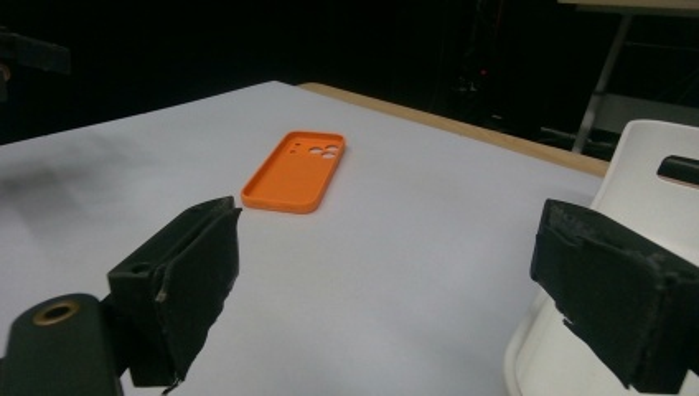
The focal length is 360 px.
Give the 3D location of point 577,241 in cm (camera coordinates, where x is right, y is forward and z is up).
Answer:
(4.9, 7.7, -1.0)

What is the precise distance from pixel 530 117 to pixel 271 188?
70.54 inches

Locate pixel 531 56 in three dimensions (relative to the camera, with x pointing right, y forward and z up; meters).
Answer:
(0.898, 1.748, 0.688)

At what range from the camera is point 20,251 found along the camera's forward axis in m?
0.280

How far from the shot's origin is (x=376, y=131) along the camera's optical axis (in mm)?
487

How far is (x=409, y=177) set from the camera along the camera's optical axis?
1.244 ft

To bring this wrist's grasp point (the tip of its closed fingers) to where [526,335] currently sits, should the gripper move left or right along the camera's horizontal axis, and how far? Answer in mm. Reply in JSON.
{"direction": "right", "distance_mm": 45}

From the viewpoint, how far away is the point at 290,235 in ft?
0.975

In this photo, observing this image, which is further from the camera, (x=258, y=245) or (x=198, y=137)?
(x=198, y=137)

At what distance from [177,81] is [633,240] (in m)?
1.305

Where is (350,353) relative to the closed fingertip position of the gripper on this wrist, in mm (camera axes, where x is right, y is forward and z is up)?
(-8, 93, -84)

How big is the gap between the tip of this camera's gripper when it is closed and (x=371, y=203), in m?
0.225

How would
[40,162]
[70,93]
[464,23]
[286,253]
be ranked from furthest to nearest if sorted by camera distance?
[464,23] → [70,93] → [40,162] → [286,253]

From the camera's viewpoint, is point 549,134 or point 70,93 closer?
point 70,93

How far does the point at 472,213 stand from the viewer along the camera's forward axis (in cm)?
32.3

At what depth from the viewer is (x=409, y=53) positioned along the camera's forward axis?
148.1 centimetres

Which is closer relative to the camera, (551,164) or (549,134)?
(551,164)

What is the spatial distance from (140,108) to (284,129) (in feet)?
2.766

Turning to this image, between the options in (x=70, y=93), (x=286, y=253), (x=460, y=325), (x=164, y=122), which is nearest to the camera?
(x=460, y=325)

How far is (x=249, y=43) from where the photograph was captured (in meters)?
1.321

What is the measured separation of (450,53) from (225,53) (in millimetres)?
895

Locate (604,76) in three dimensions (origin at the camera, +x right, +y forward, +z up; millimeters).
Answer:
(1002, 1394, 472)

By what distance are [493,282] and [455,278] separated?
0.086 ft

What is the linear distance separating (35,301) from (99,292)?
40 mm

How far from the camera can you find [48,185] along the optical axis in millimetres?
365

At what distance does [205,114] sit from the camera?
21.10 inches

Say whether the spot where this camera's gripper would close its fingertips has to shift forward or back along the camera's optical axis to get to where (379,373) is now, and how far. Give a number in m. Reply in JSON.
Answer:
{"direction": "forward", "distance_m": 0.083}
